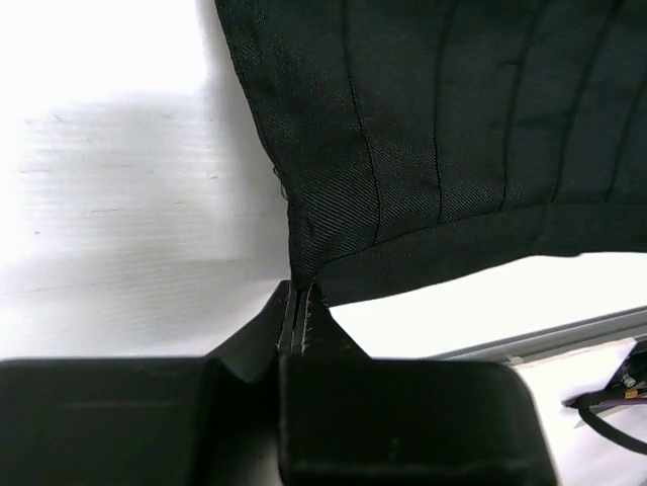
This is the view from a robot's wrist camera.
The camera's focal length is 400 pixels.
Farther one, point (430, 344) or point (60, 243)? Point (430, 344)
What is the true 3D distance from point (590, 101) to point (627, 186) in centimetres? Approximately 7.0 centimeters
How far is point (627, 186) from me, looking through this camera in centimetres? Approximately 23.4 centimeters
